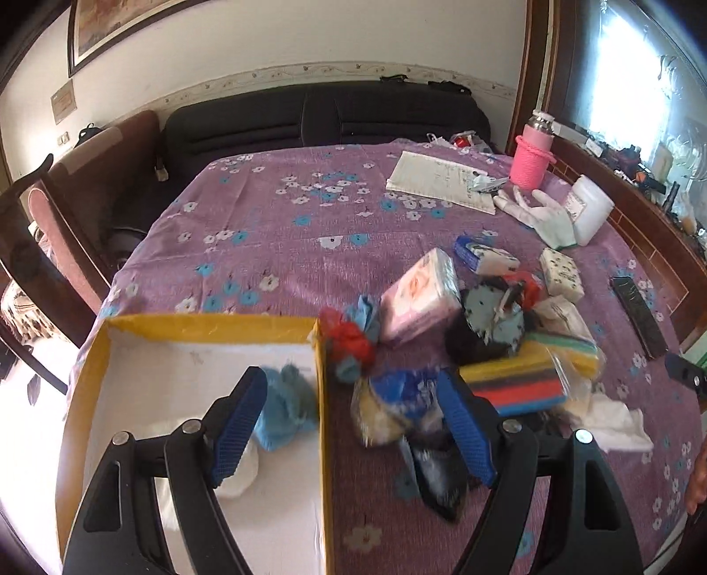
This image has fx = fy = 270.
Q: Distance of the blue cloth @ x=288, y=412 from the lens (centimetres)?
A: 15.9 centimetres
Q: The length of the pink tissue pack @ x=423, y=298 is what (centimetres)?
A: 8.3 centimetres
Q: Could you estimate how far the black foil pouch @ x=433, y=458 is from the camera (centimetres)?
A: 14.6 centimetres
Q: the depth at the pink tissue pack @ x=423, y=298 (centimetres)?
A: 19.7 centimetres
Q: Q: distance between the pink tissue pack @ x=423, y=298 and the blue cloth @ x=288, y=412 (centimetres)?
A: 12.4 centimetres
